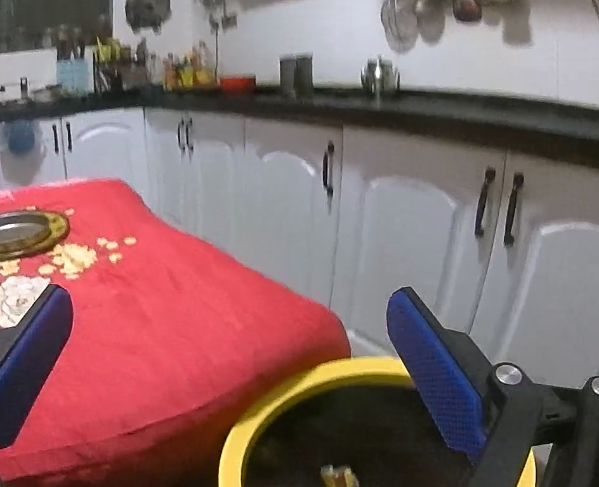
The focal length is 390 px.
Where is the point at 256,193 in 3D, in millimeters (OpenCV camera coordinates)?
(-130, -153, 1177)

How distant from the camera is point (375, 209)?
85.4 cm

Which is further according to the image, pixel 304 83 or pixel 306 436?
pixel 304 83

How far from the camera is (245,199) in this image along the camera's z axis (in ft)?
4.022

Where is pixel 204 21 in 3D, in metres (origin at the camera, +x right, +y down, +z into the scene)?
(-0.547, -1.351, 2.050)

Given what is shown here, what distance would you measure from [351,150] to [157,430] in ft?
2.394

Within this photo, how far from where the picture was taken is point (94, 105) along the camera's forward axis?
1500 millimetres

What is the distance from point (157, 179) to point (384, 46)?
1179mm

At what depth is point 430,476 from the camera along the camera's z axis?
377mm

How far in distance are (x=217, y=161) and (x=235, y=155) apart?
0.122m

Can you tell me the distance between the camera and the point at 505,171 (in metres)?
0.607

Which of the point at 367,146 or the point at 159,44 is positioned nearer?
the point at 367,146

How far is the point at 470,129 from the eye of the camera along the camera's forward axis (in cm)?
62.3

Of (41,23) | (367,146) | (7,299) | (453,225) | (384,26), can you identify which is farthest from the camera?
(41,23)

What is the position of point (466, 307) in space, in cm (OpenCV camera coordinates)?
(33.9, 13.7, 73.4)

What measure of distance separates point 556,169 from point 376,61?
2.757ft

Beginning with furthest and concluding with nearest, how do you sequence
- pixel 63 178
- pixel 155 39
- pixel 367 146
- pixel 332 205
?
pixel 155 39
pixel 63 178
pixel 332 205
pixel 367 146

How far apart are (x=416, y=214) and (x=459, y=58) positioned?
692mm

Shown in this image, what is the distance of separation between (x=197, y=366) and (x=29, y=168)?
1571 mm

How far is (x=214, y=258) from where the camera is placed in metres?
0.487

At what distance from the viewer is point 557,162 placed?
0.528 meters

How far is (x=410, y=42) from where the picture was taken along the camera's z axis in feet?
3.980

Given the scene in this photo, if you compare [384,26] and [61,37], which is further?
[61,37]
